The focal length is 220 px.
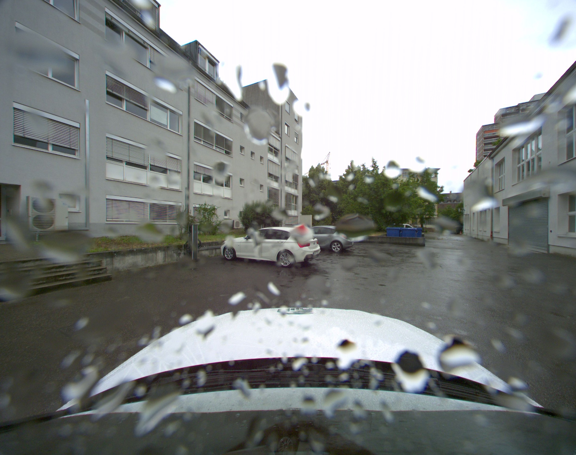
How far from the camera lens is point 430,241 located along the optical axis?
2092cm

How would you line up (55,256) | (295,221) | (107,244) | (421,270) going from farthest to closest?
(295,221), (107,244), (421,270), (55,256)

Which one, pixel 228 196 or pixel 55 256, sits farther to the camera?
pixel 228 196

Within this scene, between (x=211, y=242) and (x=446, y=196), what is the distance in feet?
172

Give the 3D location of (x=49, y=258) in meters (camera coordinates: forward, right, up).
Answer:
(5.20, -5.87, -0.77)

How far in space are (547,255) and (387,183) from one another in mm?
15173

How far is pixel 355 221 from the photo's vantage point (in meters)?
25.2

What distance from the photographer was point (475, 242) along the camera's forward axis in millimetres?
20590

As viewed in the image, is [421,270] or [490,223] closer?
[421,270]

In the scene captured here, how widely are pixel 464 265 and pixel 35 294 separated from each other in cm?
1244

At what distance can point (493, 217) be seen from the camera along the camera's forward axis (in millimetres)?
21330

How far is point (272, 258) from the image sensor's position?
26.5 ft

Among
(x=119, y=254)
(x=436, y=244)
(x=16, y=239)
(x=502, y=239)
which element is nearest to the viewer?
(x=119, y=254)

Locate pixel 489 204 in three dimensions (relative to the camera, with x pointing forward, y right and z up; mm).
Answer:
(22335, 20498, 2176)

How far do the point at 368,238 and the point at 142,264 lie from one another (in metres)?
14.4

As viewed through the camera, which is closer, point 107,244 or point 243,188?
point 107,244

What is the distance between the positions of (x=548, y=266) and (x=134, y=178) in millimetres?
19180

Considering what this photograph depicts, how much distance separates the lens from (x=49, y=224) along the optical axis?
8.62m

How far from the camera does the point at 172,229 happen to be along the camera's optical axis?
14.0 metres

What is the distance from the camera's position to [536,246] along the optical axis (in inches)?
529

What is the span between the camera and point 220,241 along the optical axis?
1048cm

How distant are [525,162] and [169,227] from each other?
2503 centimetres

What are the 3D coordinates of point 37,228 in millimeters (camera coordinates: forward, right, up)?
(8312, -9839, -76)
